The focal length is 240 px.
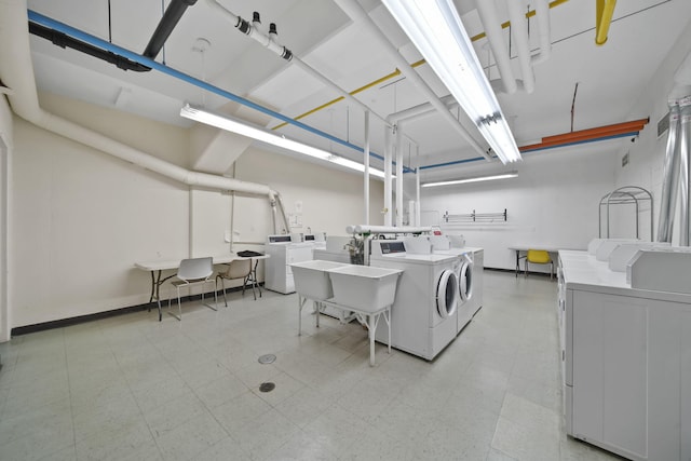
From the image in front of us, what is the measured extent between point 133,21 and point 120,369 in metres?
3.04

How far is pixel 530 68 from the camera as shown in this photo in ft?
6.58

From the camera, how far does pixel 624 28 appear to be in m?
2.20

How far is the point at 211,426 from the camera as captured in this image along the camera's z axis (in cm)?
156

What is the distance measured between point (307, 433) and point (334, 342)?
1190 millimetres

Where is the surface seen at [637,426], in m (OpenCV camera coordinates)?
(1.49, 1.01, 1.25)

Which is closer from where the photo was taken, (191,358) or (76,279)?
(191,358)

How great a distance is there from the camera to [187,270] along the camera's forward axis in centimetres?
352

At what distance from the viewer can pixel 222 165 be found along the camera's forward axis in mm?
4211

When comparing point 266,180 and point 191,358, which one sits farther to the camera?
point 266,180

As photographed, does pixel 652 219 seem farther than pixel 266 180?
No

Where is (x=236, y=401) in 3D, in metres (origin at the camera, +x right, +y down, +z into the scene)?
(-0.80, 1.25, 1.79)

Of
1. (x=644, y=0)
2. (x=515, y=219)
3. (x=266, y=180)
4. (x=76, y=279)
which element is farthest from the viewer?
(x=515, y=219)

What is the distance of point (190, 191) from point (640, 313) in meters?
5.23

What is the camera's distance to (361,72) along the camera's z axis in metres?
2.61

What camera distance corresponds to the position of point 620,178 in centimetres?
458

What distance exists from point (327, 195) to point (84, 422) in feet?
18.6

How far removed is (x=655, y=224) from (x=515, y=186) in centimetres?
337

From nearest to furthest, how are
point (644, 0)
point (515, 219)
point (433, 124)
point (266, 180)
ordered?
point (644, 0) → point (433, 124) → point (266, 180) → point (515, 219)

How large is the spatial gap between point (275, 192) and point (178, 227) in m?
1.93

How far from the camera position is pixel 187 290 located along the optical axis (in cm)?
423

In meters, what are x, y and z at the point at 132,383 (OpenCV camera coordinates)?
(-1.74, 1.25, 1.99)

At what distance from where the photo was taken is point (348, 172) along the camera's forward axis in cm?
725
